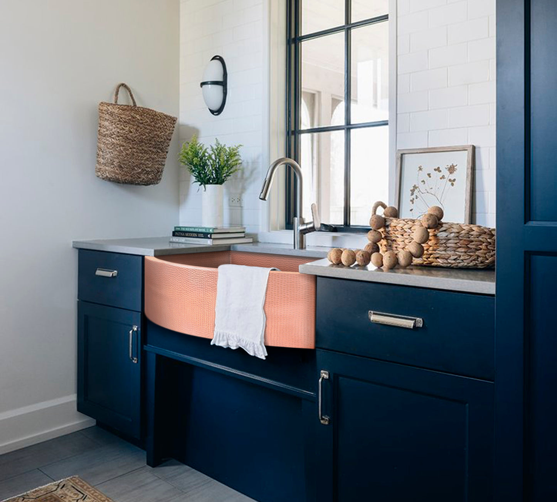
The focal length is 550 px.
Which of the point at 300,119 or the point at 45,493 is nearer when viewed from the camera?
the point at 45,493

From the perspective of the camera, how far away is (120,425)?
8.24ft

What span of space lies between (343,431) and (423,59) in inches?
57.4

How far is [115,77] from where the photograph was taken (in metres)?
2.92

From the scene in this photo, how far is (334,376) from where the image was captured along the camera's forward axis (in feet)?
5.49

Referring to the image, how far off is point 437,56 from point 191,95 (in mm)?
1542

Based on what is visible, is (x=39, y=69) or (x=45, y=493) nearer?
(x=45, y=493)

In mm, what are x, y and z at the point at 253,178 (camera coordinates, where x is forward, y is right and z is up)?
(2906, -130, 382)

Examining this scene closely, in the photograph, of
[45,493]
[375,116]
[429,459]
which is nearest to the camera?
[429,459]

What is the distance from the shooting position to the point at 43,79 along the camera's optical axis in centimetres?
263

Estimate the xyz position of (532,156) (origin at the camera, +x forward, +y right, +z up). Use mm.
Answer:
(1264, 583, 216)

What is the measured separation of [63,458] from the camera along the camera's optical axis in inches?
97.0

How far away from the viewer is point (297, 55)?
289 centimetres

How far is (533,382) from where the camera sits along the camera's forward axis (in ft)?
4.25

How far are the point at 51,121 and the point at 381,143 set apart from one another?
159 cm

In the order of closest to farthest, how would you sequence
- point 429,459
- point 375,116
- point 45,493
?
1. point 429,459
2. point 45,493
3. point 375,116

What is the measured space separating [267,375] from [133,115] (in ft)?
5.01

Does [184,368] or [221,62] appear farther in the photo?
[221,62]

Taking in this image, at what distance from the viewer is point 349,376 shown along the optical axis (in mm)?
1637

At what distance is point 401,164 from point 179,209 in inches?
59.5

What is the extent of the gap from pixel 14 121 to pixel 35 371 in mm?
1189

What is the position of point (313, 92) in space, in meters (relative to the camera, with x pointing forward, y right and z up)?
(2.86, 0.18, 0.82)

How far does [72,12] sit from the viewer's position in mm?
2730
